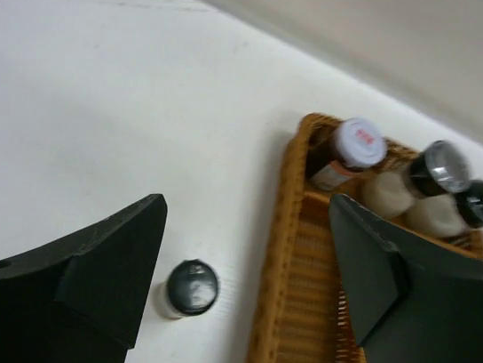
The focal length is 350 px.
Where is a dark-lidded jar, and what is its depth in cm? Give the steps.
Position in the image: (191, 286)
Edges: (169, 278), (210, 308)
Apparent size = √((210 - 169)² + (308 - 278)²) = 51 px
Actual size ≈ 3.9 cm
Depth = focal length × actual size / apparent size = 350 × 3.9 / 51 = 26.8 cm
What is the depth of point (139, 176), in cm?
39.5
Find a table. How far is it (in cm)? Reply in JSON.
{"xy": [113, 105], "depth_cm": 42.1}
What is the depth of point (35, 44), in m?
0.417
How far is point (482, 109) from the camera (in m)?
0.642
